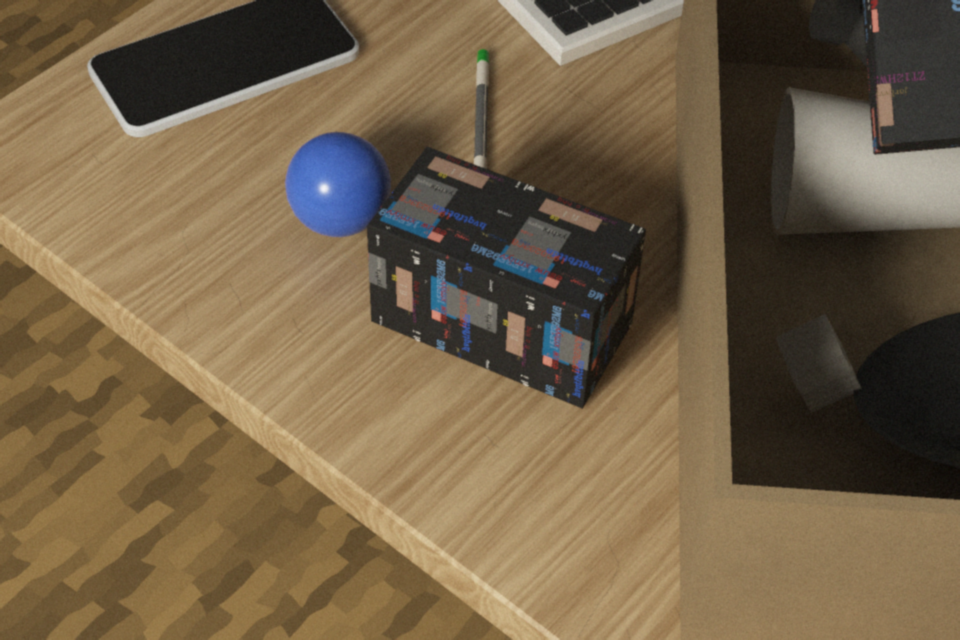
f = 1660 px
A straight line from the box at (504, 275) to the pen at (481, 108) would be eight inches long.
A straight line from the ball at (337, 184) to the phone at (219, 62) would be six inches long.
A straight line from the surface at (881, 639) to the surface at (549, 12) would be eighteen inches long.
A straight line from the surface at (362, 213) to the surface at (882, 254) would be eleven inches long.
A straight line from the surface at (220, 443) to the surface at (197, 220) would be thirty-nine inches long.
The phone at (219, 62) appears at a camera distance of thirty-nine inches.
